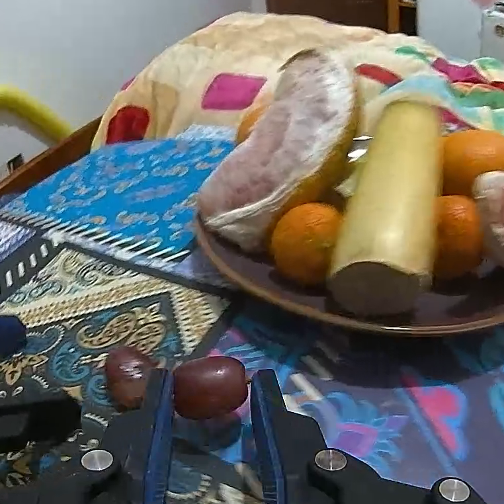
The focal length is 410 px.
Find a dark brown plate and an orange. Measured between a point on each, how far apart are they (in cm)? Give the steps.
Dark brown plate: pixel (489, 297), depth: about 14.0 cm
Orange: pixel (305, 235), depth: about 15.6 cm
Offset in the image plane: about 8.1 cm
Depth offset = 15.6 - 14.0 = 1.6 cm
Straight-line distance = sqrt(offset in the image plane^2 + depth offset^2) = sqrt(8.1^2 + 1.6^2) = 8.3 cm
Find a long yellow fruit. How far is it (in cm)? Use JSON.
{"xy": [386, 241], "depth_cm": 12.3}
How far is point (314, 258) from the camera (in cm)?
15.4
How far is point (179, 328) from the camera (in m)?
0.173
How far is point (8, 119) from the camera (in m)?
1.138
